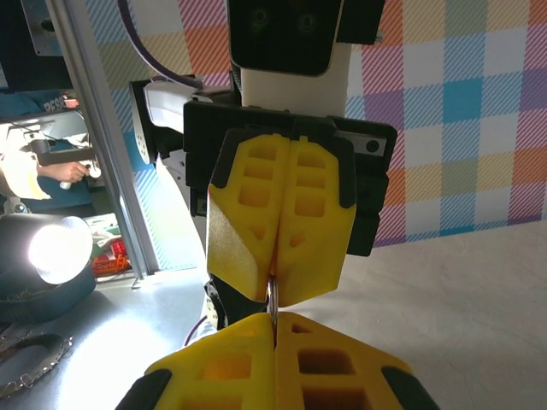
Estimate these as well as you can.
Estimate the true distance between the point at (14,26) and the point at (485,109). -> 1.050 m
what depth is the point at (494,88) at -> 0.721 m
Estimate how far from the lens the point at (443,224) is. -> 0.825 m
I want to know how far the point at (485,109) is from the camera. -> 0.736 m
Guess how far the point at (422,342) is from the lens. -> 0.489 m
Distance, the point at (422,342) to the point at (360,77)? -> 0.513 m
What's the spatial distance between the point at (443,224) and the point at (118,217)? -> 0.772 m
